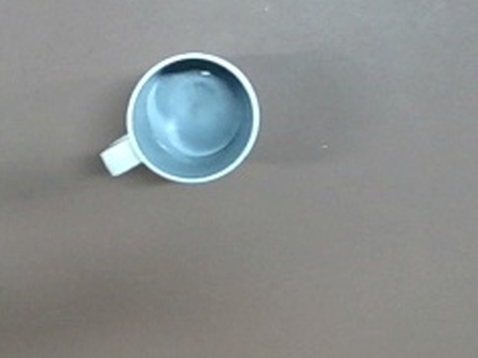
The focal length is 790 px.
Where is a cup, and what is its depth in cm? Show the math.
Pixel: (195, 110)
Edge pixels: (127, 110), (258, 125)
Size in pixels = √((258 − 127)² + (125 − 110)²) = 132 px
True size ≈ 9.4 cm
Distance from the camera = focal length × true size / size in pixels = 790 × 9.4 / 132 = 56.3 cm
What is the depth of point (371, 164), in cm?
59.2
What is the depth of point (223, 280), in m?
0.614
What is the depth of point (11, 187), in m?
0.610
